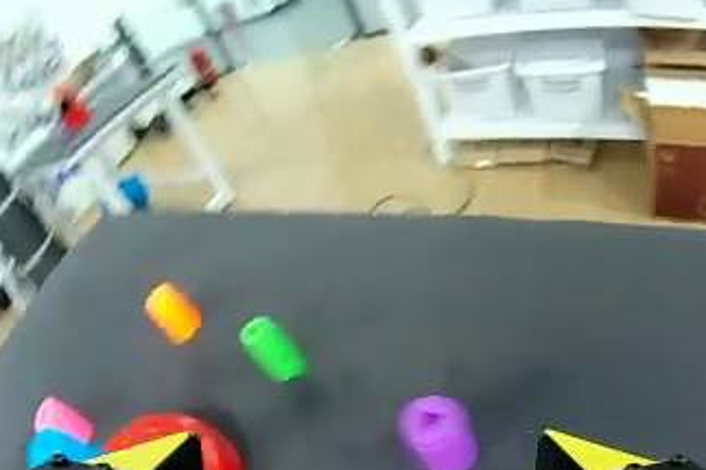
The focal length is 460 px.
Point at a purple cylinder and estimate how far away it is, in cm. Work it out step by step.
Pixel: (438, 433)
Edges: (405, 447), (470, 427)
Span in pixels = sqrt((470 - 405)**2 + (447 - 427)**2) = 68 px
Physical span ~ 3.8 cm
Depth = focal length * physical span / span in pixels = 460 * 3.8 / 68 = 25.7 cm
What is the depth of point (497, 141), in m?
1.777
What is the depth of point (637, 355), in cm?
28.2
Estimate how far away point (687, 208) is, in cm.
117.5
